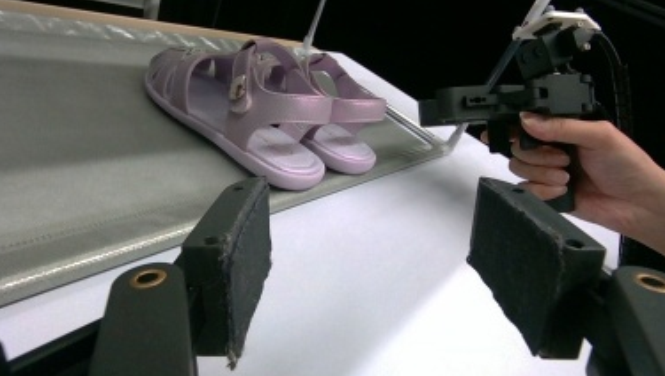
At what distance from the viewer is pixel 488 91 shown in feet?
0.951

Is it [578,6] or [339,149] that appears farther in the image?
[578,6]

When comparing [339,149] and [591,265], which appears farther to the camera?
[339,149]

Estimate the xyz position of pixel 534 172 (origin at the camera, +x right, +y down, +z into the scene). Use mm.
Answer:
(169, -13, 317)

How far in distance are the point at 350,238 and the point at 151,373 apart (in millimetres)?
210

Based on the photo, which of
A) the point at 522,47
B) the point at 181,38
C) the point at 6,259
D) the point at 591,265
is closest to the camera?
the point at 591,265

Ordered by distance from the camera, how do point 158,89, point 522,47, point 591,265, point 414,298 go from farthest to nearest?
point 522,47 → point 158,89 → point 414,298 → point 591,265

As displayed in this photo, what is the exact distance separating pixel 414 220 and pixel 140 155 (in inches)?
7.84

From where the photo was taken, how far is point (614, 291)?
0.062 m

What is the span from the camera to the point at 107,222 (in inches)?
7.22

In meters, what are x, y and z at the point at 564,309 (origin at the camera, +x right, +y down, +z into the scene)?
(0.044, 0.023, 0.072)

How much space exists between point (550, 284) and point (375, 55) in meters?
1.395

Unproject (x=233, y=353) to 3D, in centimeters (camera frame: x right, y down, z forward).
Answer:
(-2.0, 3.4, 7.9)

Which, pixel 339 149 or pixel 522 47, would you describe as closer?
pixel 339 149

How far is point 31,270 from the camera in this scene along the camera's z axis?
0.489 ft

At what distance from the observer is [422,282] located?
0.247 m

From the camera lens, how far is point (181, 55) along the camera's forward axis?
0.282 metres

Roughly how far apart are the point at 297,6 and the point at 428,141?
1.337 meters

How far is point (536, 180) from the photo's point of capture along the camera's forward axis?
31.9 centimetres

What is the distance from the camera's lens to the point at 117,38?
349 mm

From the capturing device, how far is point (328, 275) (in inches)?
8.65

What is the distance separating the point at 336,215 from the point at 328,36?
1.363 meters

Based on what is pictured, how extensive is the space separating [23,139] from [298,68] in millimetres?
172
